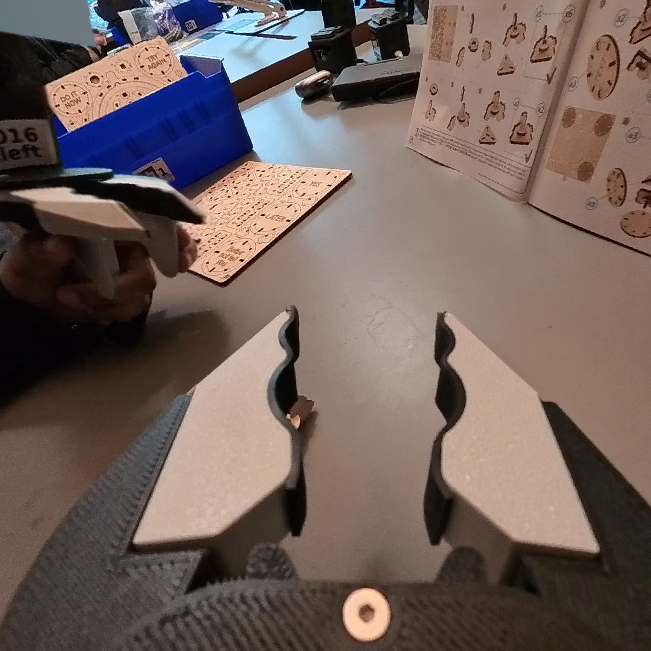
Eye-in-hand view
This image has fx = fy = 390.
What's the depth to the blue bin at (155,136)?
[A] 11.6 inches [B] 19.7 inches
[B]
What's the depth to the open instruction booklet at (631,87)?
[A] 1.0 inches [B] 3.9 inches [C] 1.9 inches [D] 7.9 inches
[D]
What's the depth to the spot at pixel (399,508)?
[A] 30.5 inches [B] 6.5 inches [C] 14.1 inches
[B]
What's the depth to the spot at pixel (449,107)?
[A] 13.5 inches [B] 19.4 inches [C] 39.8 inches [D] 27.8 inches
[A]
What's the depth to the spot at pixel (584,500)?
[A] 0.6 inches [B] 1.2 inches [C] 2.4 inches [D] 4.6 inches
[C]
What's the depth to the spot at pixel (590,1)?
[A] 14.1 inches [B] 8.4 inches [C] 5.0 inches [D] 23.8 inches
[B]
